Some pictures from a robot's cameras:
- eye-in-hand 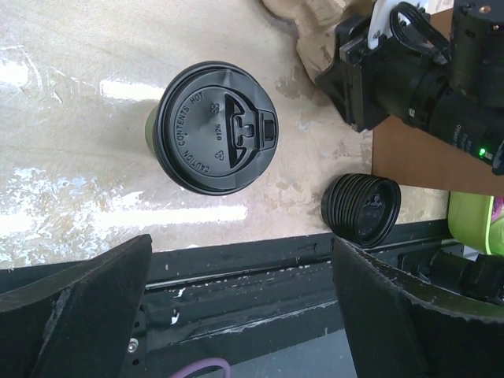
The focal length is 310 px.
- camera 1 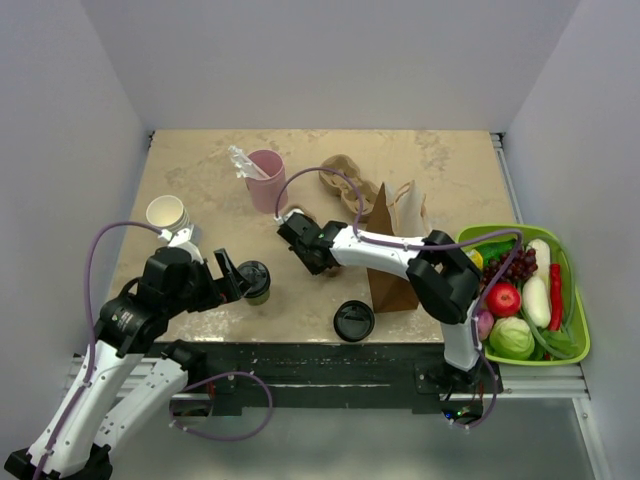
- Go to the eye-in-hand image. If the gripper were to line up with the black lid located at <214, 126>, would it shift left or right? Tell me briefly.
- Left, judging by the image.
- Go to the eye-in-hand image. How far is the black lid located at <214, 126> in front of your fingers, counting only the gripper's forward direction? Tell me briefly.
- Around 0.086 meters to go.
